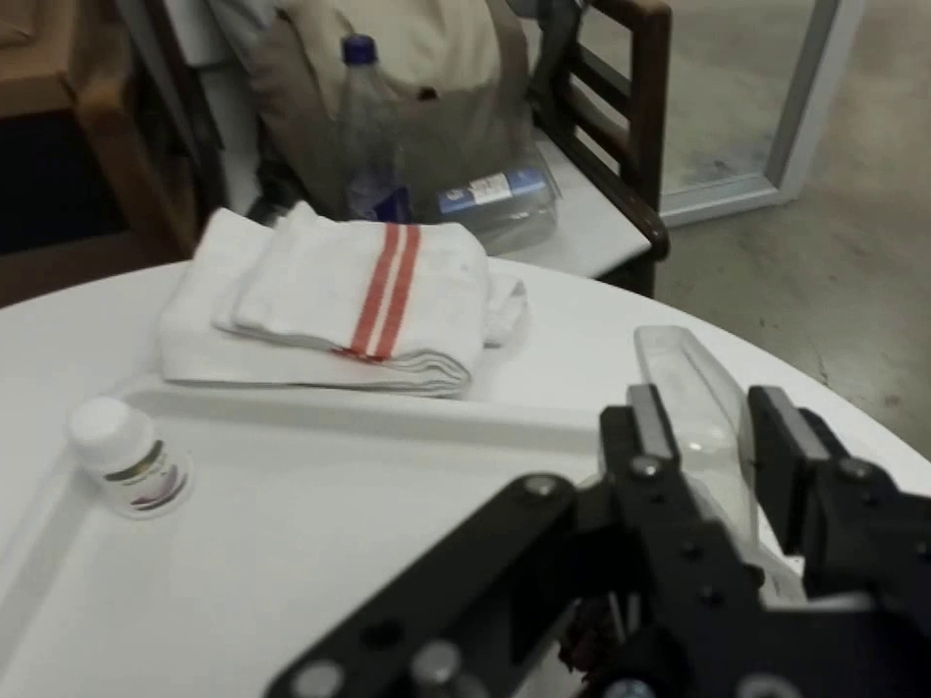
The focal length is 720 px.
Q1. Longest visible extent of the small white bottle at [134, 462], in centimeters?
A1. I'd guess 7 cm.

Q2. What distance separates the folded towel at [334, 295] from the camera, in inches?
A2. The depth is 18 in.

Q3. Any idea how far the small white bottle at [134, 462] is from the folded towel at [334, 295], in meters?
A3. It's about 0.14 m.

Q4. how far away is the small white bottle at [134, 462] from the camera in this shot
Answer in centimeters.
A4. Depth: 38 cm.

